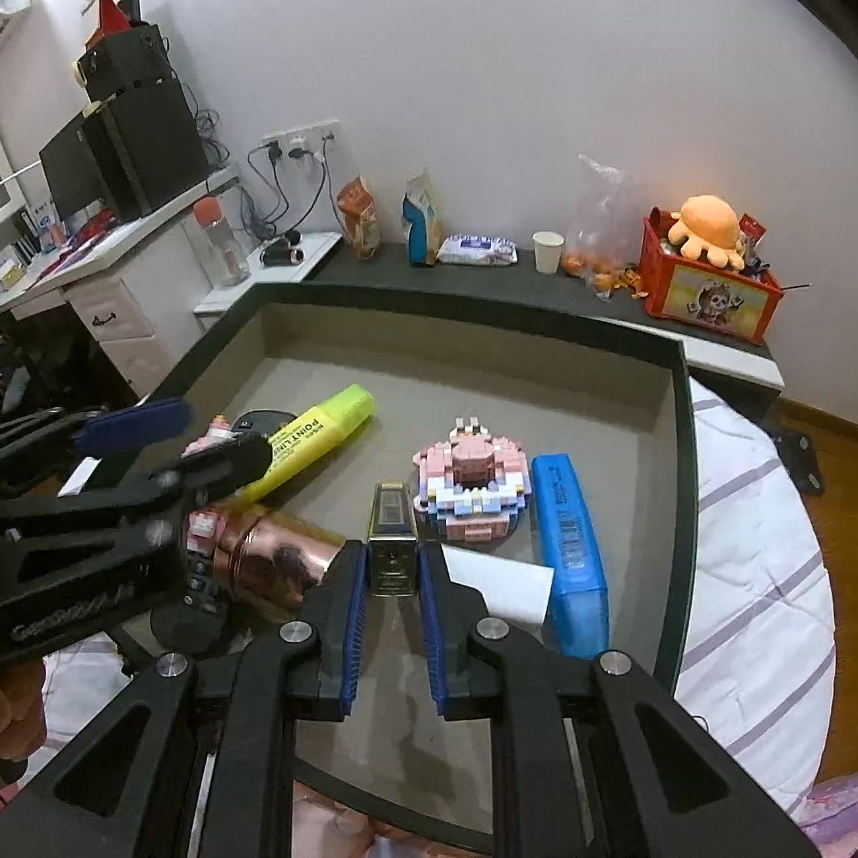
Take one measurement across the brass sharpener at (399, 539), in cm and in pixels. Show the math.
Actual size ≈ 1.4 cm
Edges: (367, 541), (418, 538)
Size in pixels = sqrt((418 - 367)^2 + (541 - 538)^2) = 51 px
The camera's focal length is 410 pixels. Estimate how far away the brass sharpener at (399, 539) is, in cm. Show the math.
Depth = focal length * actual size / size in pixels = 410 * 1.4 / 51 = 11.3 cm
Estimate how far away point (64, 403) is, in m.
1.270
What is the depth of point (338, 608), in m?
0.085
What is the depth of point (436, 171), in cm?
84.5
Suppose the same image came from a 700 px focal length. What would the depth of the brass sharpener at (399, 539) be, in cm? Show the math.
Depth = focal length * actual size / size in pixels = 700 * 1.4 / 51 = 19.2 cm
